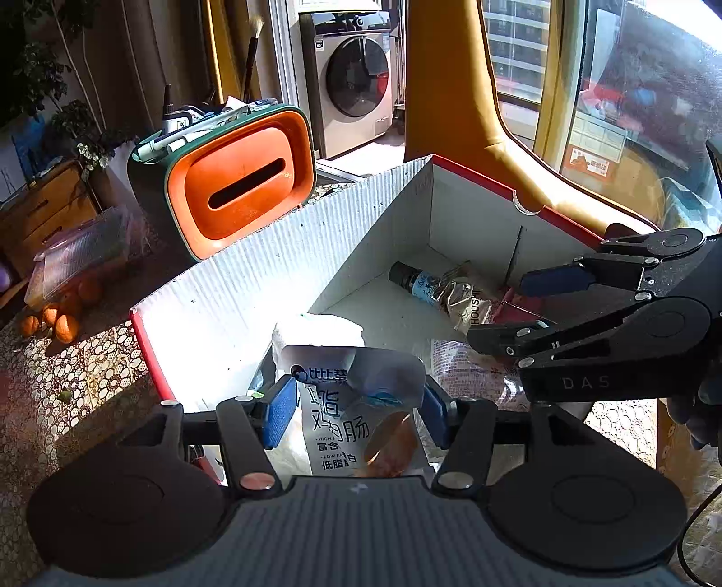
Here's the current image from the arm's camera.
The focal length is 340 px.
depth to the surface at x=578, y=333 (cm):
12.3
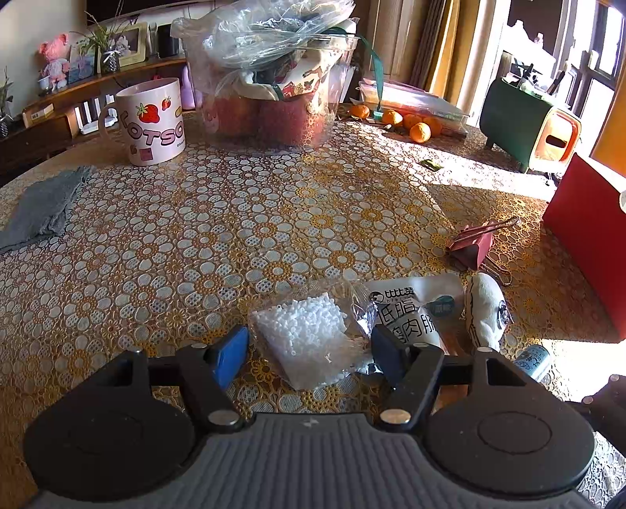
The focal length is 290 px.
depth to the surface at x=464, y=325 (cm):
16.3
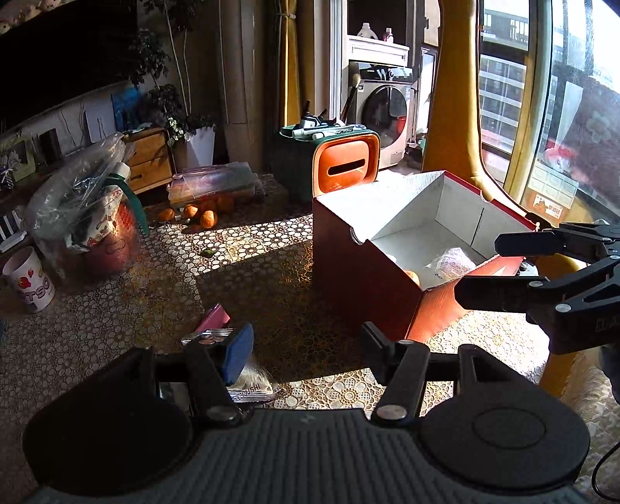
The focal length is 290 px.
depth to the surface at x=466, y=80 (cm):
55.8
